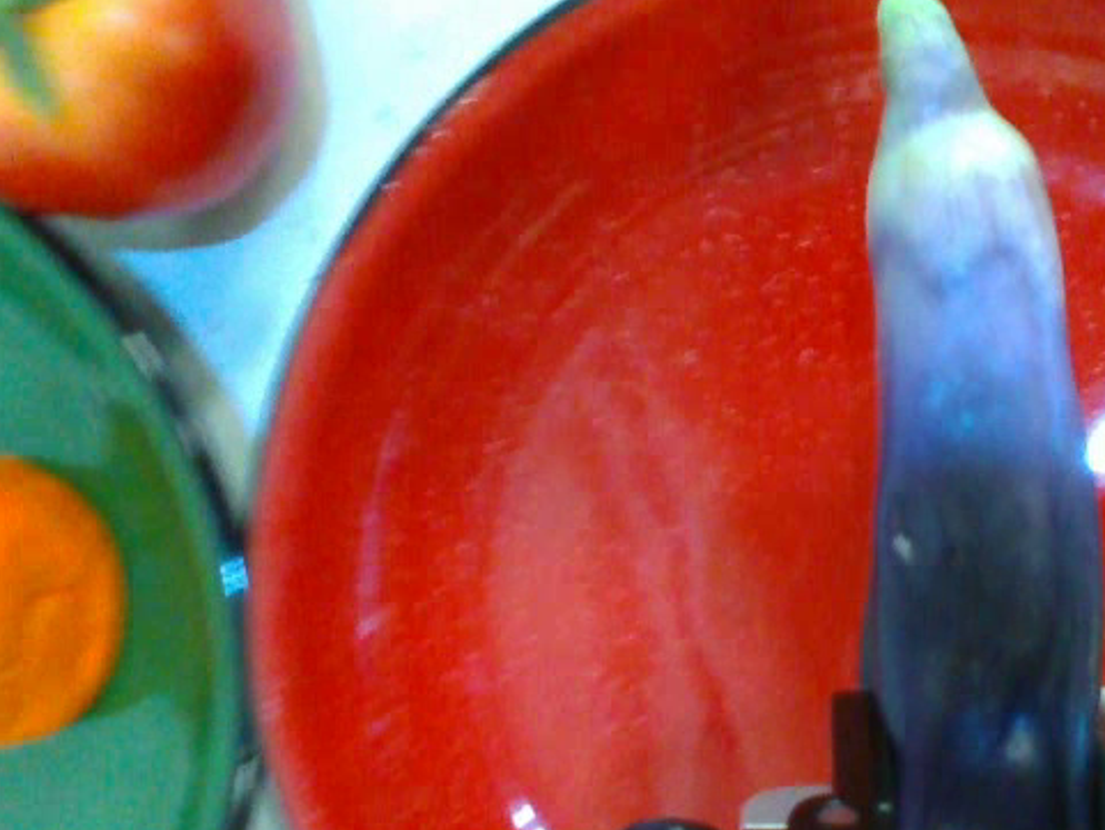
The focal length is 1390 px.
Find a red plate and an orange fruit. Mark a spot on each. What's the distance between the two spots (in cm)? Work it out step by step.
Red plate: pixel (563, 575), depth ≈ 27.7 cm
Orange fruit: pixel (44, 601), depth ≈ 28.0 cm
Gap in the image plane ≈ 10.4 cm
Depth gap = 28.0 - 27.7 = 0.3 cm
Distance = √(gap in the image plane² + depth gap²) = √(10.4² + 0.3²) = 10.4 cm
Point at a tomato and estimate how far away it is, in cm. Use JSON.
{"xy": [125, 81], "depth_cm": 23.2}
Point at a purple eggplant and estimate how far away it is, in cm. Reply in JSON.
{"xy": [979, 575], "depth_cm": 16.1}
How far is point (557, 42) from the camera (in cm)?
22.9
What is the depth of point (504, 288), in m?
0.264
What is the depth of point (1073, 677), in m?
0.162
